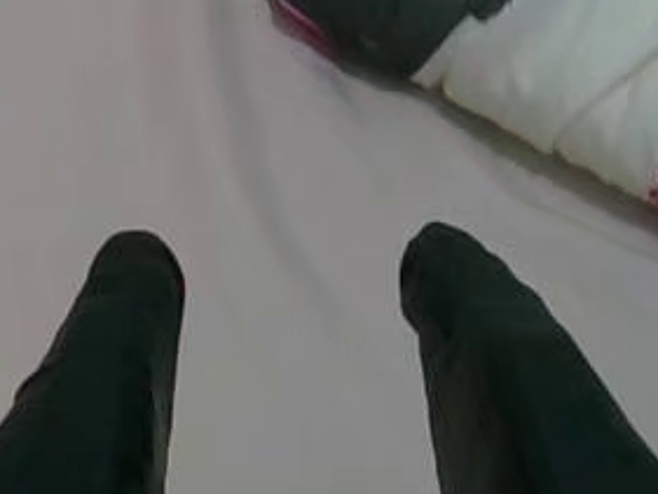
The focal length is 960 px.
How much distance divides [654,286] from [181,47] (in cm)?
21.6

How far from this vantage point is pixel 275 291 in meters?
0.340

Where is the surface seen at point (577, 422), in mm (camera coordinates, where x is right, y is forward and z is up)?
(18, 76, -13)

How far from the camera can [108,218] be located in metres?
0.353

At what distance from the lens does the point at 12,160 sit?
0.367m

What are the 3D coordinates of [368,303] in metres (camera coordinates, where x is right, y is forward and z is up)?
(0.013, 0.340, -0.019)

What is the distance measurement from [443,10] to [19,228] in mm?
184

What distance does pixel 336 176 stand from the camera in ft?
1.234

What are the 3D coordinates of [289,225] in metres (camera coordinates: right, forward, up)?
(-0.015, 0.359, 0.008)

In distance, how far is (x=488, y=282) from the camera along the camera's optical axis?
9.2cm

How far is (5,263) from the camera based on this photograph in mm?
336

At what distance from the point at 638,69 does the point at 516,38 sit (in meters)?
0.044

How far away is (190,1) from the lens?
438 mm

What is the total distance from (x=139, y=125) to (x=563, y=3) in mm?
173

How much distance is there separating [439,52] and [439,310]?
29.8 cm

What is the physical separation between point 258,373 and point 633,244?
148 mm

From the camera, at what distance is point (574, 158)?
0.369 metres

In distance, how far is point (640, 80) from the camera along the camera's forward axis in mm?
350
